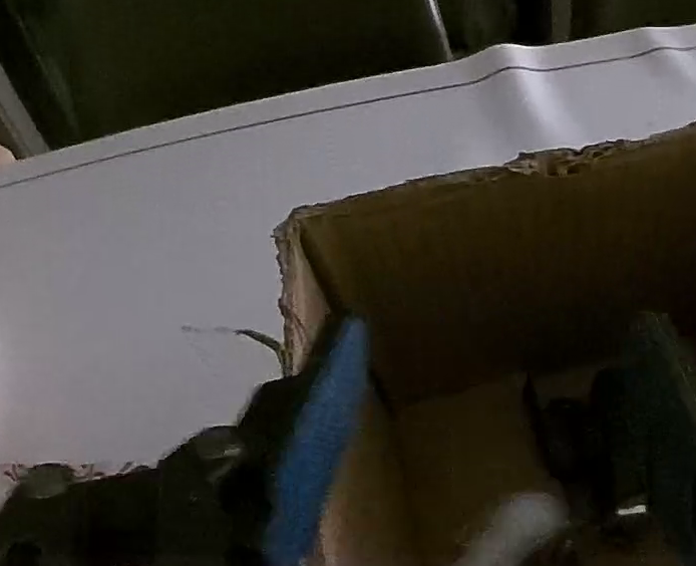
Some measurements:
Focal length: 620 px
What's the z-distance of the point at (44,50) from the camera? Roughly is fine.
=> 57 inches, roughly.
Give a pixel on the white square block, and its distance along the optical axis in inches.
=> I don't see any white square block in this image.
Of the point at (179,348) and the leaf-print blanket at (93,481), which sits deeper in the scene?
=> I can't answer that: there isn't a leaf-print blanket in the photo.
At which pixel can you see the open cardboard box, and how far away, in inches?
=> (603,220), 8 inches
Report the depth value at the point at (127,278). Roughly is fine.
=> It's about 16 inches away.
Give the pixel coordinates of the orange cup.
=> I can't answer that: there isn't an orange cup in the photo.
